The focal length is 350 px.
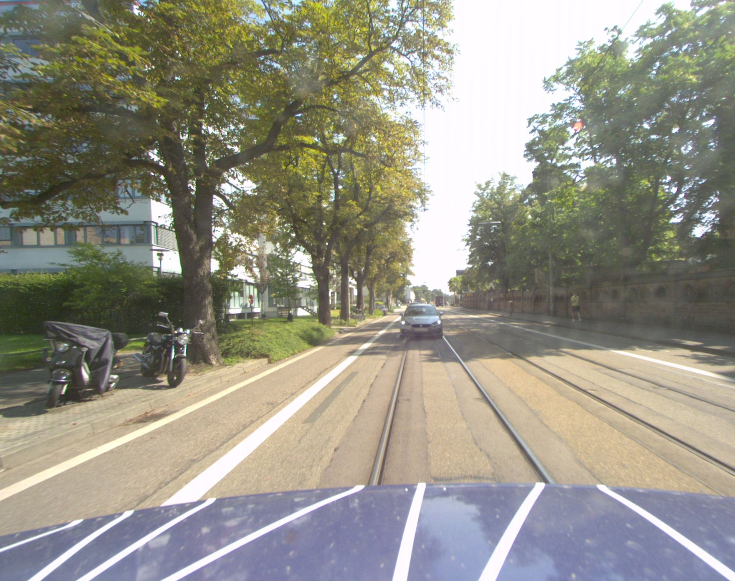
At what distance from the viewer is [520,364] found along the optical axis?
333 inches

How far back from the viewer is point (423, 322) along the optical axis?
543 inches

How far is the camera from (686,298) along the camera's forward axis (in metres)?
12.2

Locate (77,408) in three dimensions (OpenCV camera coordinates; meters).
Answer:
(-4.79, 2.01, 6.68)

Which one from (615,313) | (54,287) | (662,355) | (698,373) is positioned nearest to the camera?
(698,373)

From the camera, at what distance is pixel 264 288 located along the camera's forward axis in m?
34.6

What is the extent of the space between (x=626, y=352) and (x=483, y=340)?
5.37 meters

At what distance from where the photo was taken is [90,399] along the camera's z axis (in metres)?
6.49

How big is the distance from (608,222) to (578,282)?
8916 mm

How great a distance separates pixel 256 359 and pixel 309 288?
42566 mm

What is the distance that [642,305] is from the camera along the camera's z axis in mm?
14658

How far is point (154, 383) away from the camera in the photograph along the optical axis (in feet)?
27.5

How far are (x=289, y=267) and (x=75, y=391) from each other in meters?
25.0

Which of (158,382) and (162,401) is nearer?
(162,401)

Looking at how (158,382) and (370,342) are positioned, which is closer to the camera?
(158,382)

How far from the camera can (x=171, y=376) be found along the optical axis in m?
7.33

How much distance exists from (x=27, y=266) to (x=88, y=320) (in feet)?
38.9

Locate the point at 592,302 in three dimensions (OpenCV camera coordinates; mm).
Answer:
(13649, 708, 19264)

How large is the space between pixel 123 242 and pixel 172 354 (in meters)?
23.8

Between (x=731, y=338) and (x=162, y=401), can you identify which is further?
(x=731, y=338)

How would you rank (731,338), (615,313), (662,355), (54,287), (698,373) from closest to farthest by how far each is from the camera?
(698,373), (662,355), (731,338), (615,313), (54,287)

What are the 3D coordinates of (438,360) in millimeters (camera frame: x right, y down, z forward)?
(2056, 1986, 9617)

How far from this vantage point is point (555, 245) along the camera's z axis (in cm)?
2055
